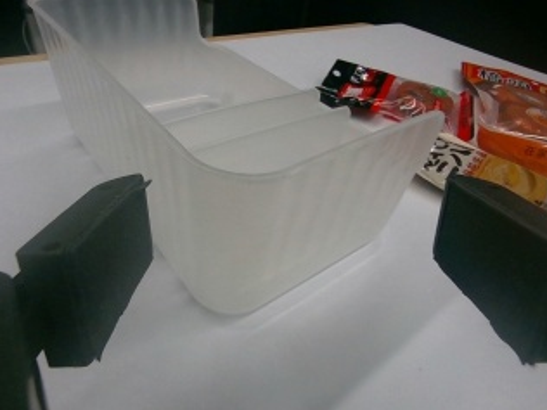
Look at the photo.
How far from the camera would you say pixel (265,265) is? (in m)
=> approximately 0.155m
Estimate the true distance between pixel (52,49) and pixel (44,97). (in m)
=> approximately 0.120m
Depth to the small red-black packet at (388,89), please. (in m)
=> approximately 0.389m
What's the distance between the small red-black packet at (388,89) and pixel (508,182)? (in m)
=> approximately 0.160m
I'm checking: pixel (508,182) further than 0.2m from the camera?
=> yes
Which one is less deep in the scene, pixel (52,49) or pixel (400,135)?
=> pixel (400,135)
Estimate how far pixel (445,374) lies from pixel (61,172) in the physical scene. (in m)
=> approximately 0.255m
